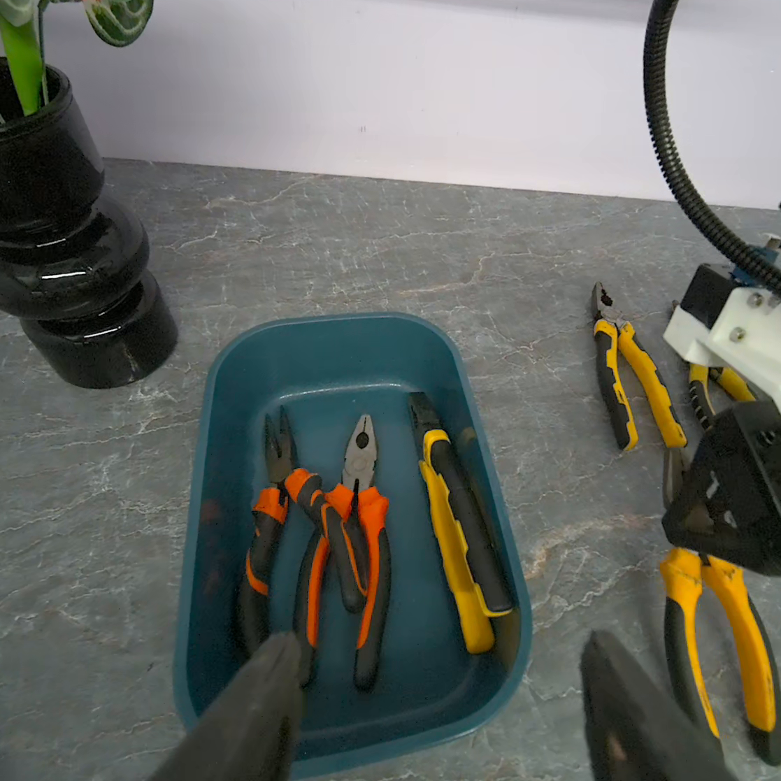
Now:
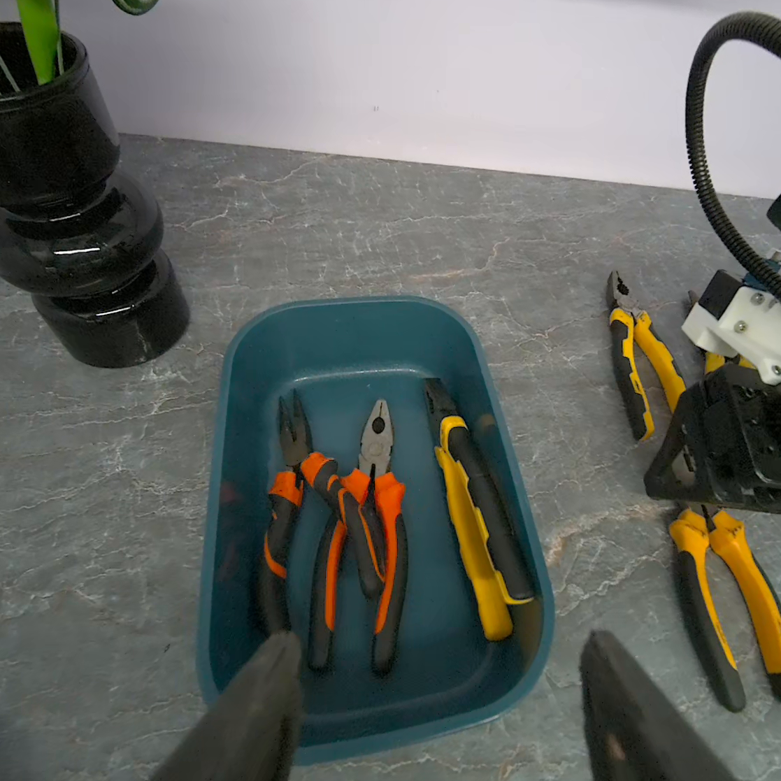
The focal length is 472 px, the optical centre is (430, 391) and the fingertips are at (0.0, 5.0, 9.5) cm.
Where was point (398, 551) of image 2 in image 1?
[381, 565]
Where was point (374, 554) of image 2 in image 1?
[356, 569]
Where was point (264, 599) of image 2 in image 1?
[245, 617]
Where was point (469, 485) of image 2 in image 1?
[450, 498]
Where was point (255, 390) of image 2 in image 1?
[240, 408]
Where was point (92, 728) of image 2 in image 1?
[74, 749]
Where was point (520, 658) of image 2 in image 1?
[502, 671]
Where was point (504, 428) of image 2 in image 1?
[485, 441]
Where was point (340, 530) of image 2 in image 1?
[323, 545]
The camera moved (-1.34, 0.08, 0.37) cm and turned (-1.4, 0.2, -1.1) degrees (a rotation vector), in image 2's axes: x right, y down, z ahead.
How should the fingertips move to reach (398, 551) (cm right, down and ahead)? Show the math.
In image 1: (381, 565)
Lens distortion: small
Corrected for the turn = (381, 565) rotated by (1.4, -0.2, 1.1) degrees = (377, 551)
Parallax in x = 377 − 398 = -21 px
Pixels from centre = 377 − 430 = -53 px
Depth = (focal length × move right − pixels from centre × move ahead) ÷ parallax = (472 × (-1.34) − (-53) × 0.37) ÷ (-21) = (-632.48 − (-19.61)) ÷ (-21) = -612.87 ÷ (-21) = 29.2 cm
Right of the camera ≈ -2.0 cm
Down from the camera ≈ 9.2 cm
Offset = (right, down, depth) − fingertips = (-2.0, 9.2, 29.2) − (0.0, 5.0, 9.5) = (-2.0, 4.2, 19.7) cm
Would the fingertips close on that exact spot? no
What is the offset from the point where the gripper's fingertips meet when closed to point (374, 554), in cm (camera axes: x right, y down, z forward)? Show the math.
In image 1: (356, 569)
Lens distortion: small
Corrected for the turn = (356, 569) rotated by (1.4, -0.2, 1.1) degrees = (352, 555)
Parallax in x = 352 − 374 = -22 px
Pixels from centre = 352 − 430 = -78 px
Depth = (focal length × move right − pixels from centre × move ahead) ÷ parallax = (472 × (-1.34) − (-78) × 0.37) ÷ (-22) = (-632.48 − (-28.86)) ÷ (-22) = -603.62 ÷ (-22) = 27.4 cm
Right of the camera ≈ -3.3 cm
Down from the camera ≈ 8.9 cm
Offset = (right, down, depth) − fingertips = (-3.3, 8.9, 27.4) − (0.0, 5.0, 9.5) = (-3.3, 3.9, 17.9) cm
Would the fingertips close on that exact spot? no
